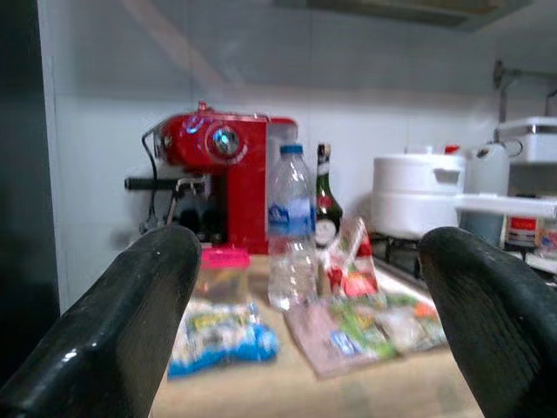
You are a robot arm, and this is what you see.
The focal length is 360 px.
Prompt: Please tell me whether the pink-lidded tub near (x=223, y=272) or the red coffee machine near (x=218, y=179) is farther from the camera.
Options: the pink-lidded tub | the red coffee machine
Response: the red coffee machine

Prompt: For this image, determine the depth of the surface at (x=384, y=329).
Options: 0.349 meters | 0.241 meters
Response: 0.349 meters

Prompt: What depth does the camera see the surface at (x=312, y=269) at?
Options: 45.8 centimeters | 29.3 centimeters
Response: 45.8 centimeters

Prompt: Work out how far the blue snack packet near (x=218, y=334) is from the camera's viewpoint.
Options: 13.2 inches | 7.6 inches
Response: 13.2 inches

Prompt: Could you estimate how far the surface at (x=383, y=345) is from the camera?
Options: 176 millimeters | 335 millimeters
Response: 335 millimeters

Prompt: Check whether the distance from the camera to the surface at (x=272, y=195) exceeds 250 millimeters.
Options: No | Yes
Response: Yes

